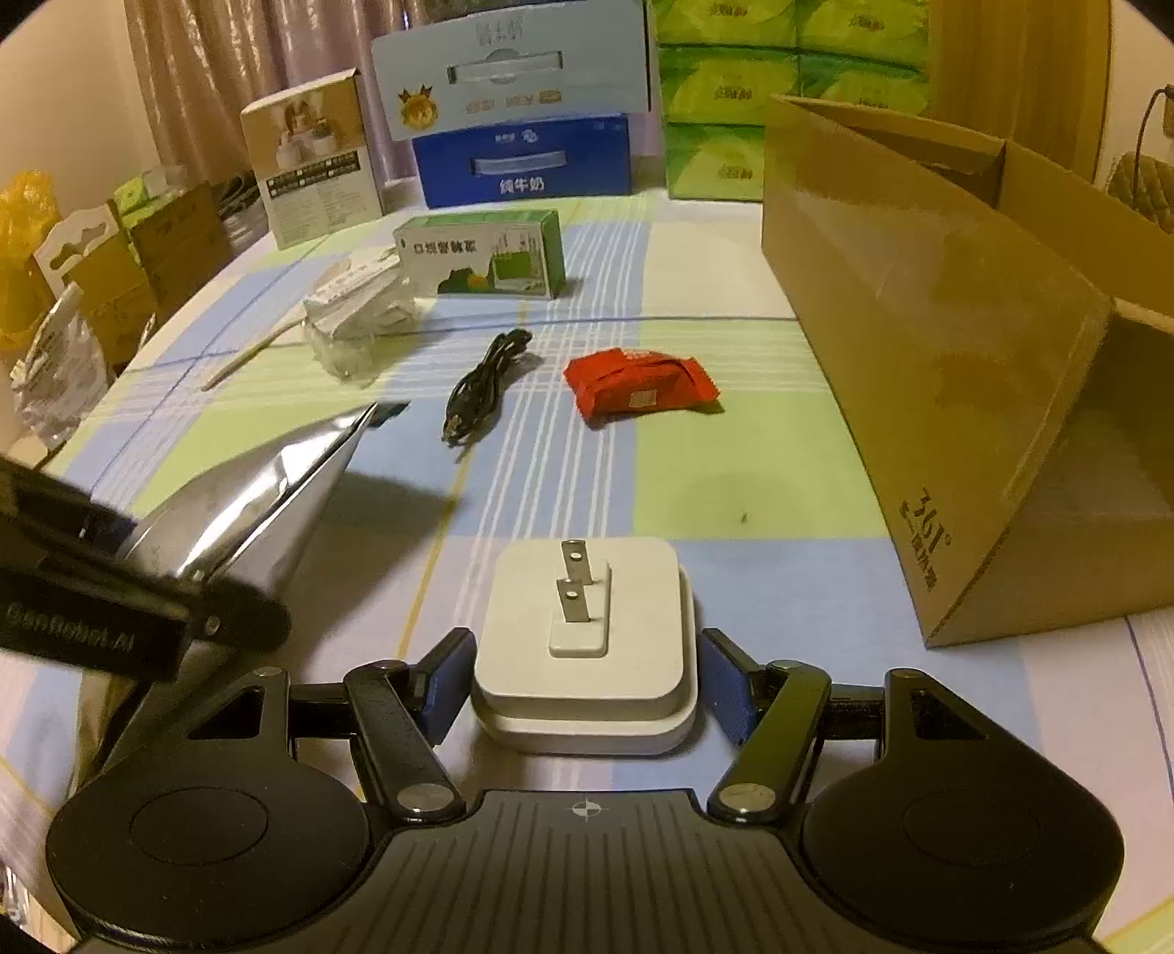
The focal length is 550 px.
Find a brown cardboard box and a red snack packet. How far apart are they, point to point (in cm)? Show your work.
Brown cardboard box: pixel (988, 329), depth ≈ 11.3 cm
Red snack packet: pixel (609, 382), depth ≈ 25.0 cm
Offset across the image ≈ 9.8 cm
Depth offset = 25.0 − 11.3 = 13.7 cm
Straight-line distance = √(offset across the image² + depth offset²) = √(9.8² + 13.7²) = 16.8 cm
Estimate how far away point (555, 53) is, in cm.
38.9
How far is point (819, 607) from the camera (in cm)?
18.0
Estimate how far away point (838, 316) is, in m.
0.235
